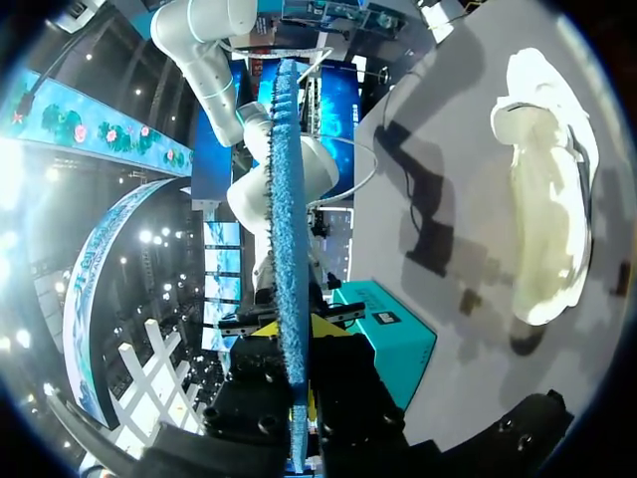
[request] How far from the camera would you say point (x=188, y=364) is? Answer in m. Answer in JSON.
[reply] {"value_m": 4.83}
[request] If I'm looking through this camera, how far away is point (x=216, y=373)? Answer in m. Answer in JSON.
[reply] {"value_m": 5.77}
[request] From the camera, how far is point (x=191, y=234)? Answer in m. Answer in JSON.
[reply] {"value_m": 5.72}
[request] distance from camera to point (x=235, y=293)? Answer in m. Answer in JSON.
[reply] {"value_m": 6.16}
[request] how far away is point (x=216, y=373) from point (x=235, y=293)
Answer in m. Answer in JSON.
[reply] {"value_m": 3.25}
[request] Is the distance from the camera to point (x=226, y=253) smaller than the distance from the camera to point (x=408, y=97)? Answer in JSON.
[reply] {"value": false}
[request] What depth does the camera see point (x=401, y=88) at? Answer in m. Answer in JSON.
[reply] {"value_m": 0.43}
